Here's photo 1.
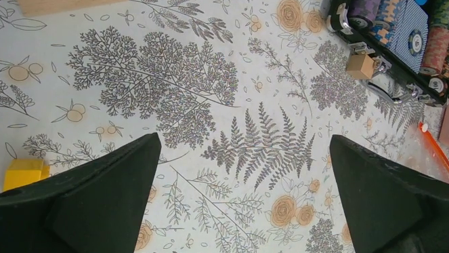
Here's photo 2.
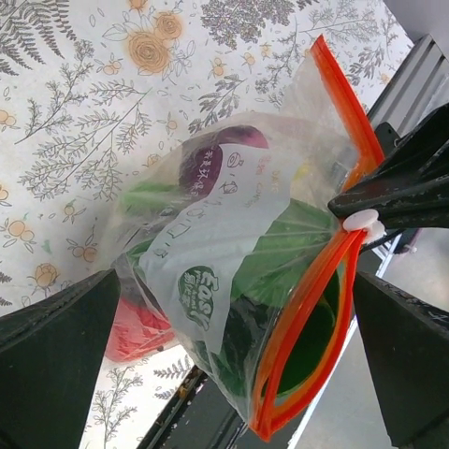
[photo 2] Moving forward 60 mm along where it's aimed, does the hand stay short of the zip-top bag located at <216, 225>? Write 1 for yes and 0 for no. 0
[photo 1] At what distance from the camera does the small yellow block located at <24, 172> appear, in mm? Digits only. 194
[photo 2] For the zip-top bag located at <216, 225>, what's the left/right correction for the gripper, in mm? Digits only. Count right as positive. -8
